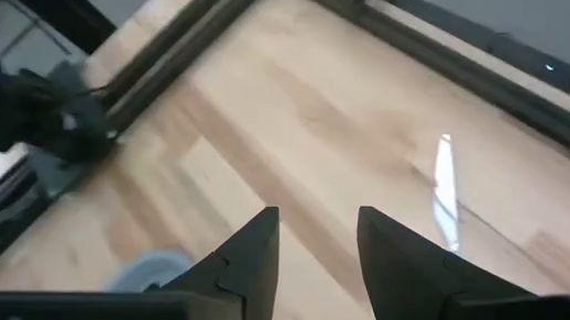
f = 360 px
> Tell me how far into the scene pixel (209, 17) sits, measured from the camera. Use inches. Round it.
Approx. 20 in
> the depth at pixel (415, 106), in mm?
Approx. 373 mm
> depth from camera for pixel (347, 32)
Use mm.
Approx. 435 mm
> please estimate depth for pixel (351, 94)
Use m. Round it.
Approx. 0.40 m
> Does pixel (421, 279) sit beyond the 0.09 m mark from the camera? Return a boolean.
False
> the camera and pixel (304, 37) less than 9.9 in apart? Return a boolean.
False
